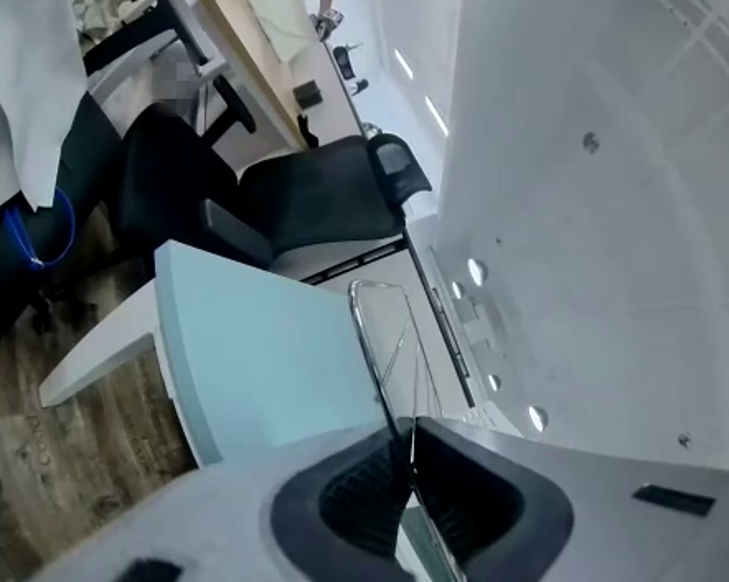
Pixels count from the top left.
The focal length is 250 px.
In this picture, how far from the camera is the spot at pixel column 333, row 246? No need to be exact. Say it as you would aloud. One hundred two centimetres.
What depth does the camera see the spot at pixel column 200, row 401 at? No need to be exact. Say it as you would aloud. Eighteen centimetres.
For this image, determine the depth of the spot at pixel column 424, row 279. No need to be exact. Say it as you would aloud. Ninety-five centimetres.
